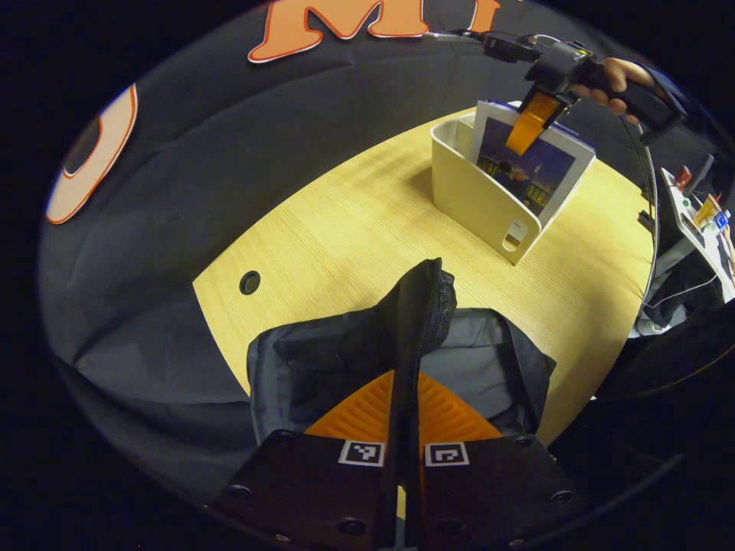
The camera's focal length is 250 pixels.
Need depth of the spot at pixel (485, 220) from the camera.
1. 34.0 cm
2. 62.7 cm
1.
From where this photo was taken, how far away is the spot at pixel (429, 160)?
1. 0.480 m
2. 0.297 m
1.
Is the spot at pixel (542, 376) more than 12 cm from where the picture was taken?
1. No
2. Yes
2.
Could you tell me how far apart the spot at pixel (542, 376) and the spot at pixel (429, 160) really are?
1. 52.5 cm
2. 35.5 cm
1.
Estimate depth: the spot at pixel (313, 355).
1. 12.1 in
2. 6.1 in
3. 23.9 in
1.
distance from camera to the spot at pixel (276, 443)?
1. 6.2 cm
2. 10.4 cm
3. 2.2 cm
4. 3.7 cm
1.
